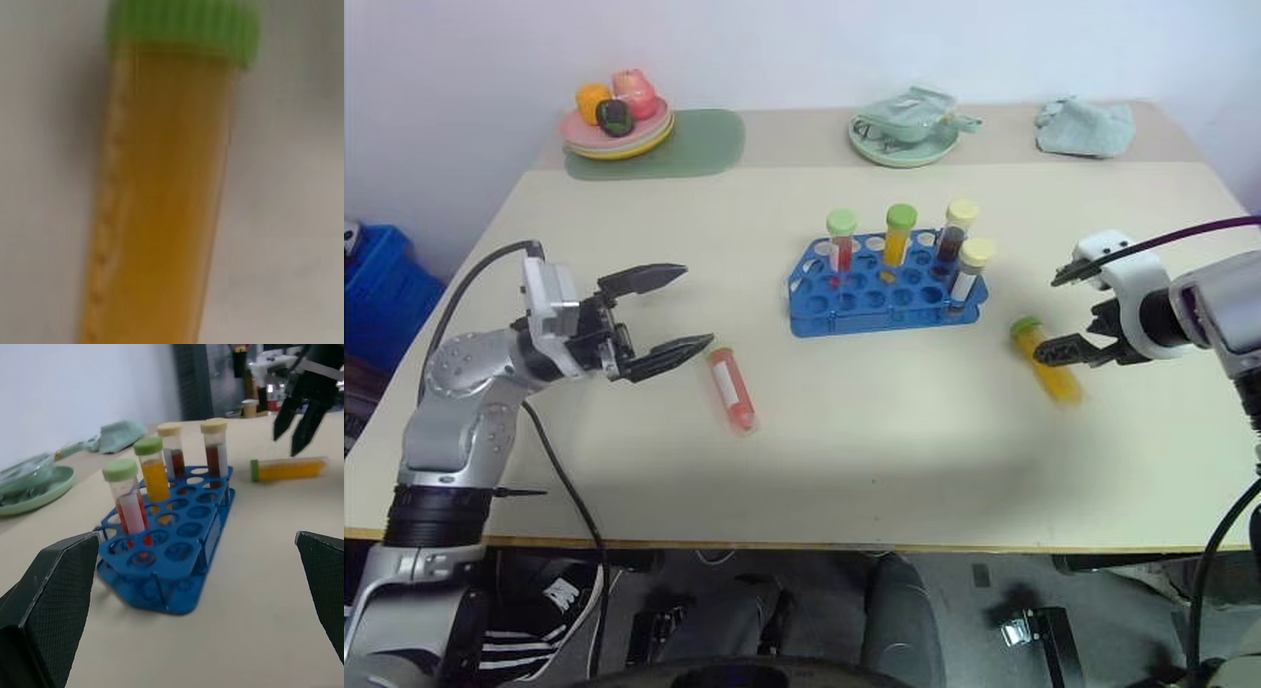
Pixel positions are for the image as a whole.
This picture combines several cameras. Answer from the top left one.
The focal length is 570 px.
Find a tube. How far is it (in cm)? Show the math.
Pixel: (158, 259)
Opposite edges: (91, 248), (209, 259)
Size in pixels = √((209 − 91)² + (259 − 248)²) = 119 px
Real size ≈ 2.9 cm
Distance = focal length × real size / size in pixels = 570 × 2.9 / 119 = 13.9 cm
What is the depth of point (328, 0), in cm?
13.8
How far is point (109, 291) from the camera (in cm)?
13.7
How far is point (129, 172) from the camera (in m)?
0.134
